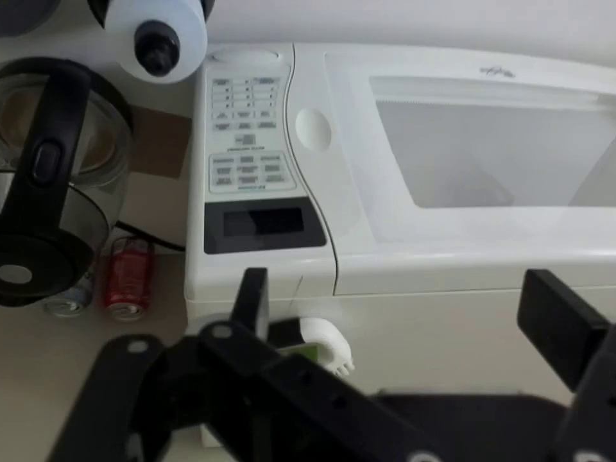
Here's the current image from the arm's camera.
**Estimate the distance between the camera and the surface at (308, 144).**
0.395 m

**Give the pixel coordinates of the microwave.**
(429, 273)

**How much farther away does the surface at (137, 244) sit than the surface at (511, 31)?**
0.199 m

